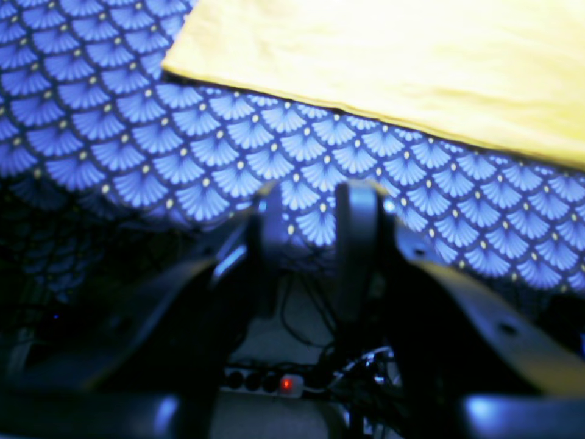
Need to know the nearer one: the point at 190,77 or the point at 27,232. Format: JSON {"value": "point at 190,77"}
Can you tell me whether the point at 373,158 or the point at 25,348 is closer to the camera? Format: JSON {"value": "point at 373,158"}
Based on this photo, what's the distance between the T-shirt at pixel 464,73 and the point at 233,196? Answer in centimeters. Format: JSON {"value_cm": 22.9}
The T-shirt at pixel 464,73 or the point at 33,314: which one is farther away from the camera? Format: JSON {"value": "point at 33,314"}
Does the point at 343,113 lie farther from the camera than the point at 233,196? Format: JSON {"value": true}
I want to know how far the point at 343,113 is from the point at 33,314. Answer in centimeters. Format: JSON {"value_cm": 89.7}
